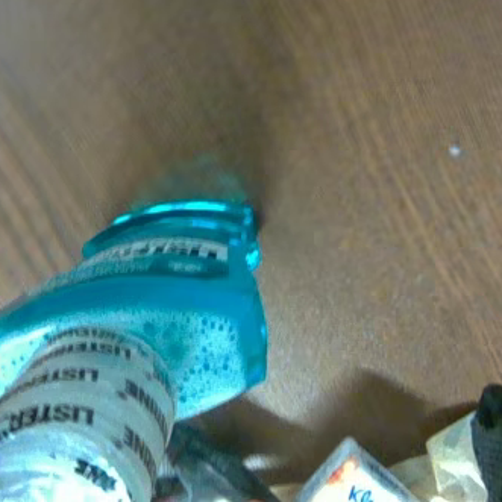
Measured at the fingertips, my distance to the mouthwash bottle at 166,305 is 31 mm.
